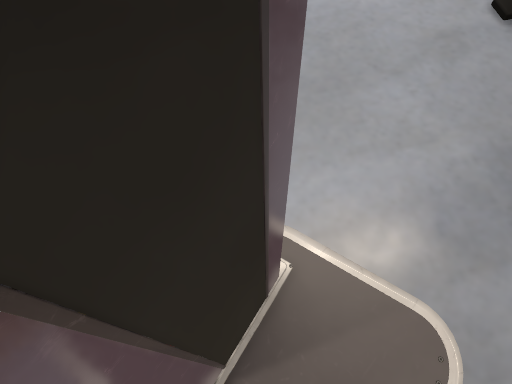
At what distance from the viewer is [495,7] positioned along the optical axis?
4.168 ft

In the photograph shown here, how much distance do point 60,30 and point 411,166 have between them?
1047 millimetres

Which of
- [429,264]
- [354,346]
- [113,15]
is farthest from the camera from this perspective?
[429,264]

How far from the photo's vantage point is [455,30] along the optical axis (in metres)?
1.24

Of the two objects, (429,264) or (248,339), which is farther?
(429,264)

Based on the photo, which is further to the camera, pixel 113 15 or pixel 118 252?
pixel 118 252

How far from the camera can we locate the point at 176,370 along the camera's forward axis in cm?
29.7

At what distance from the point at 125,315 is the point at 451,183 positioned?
1006 millimetres

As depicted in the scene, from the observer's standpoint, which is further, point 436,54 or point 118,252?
point 436,54

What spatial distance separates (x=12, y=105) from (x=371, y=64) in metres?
1.25

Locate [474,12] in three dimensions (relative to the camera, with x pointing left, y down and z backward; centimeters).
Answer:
(-75.1, -61.7, -127.9)

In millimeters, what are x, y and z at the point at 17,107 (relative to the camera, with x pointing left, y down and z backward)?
(46, -16, -72)

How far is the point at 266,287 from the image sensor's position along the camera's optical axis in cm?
53.0

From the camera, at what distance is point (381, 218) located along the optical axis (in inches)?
37.19

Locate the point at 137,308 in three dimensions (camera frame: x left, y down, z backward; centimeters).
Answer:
(5.4, 5.3, -16.8)

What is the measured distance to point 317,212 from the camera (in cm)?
95.8

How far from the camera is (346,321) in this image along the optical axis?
1.972 ft

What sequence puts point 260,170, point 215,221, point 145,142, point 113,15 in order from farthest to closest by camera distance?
point 260,170
point 215,221
point 145,142
point 113,15

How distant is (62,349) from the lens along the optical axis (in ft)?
0.42

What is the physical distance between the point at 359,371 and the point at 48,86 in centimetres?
60.8

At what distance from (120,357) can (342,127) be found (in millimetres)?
987

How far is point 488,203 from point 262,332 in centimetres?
71.4

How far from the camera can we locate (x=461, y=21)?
4.137ft
